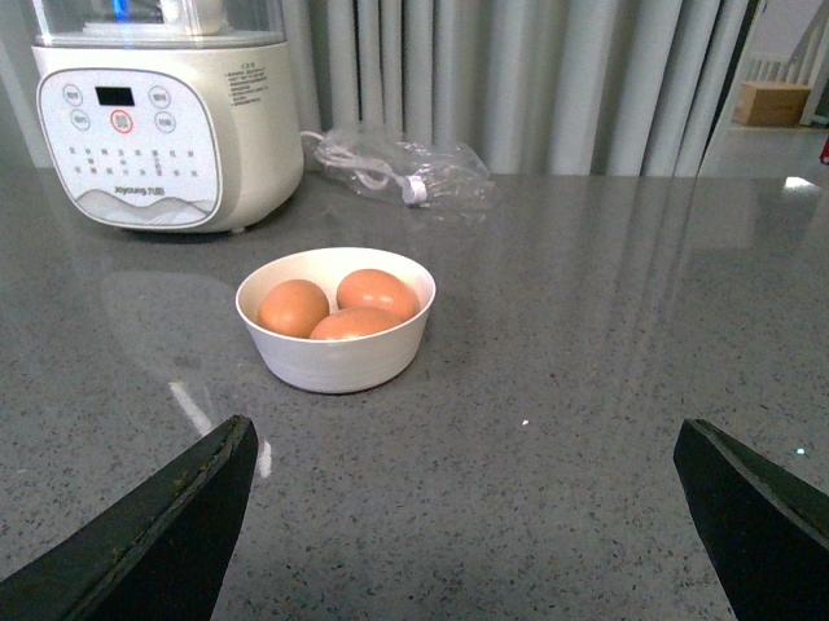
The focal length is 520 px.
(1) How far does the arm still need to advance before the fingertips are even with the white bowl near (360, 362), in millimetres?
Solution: 152
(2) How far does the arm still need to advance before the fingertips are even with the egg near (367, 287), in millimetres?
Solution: 216
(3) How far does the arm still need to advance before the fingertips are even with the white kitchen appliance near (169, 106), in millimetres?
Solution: 360
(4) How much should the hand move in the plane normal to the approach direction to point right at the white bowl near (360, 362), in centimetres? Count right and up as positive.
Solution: (-3.8, -9.1)
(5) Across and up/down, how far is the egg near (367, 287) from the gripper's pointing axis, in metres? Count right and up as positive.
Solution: (-0.039, -0.078)
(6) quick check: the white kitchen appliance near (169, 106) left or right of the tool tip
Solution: left
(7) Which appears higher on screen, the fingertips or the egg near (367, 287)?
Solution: the egg near (367, 287)
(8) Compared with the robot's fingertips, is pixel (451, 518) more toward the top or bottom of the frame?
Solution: bottom
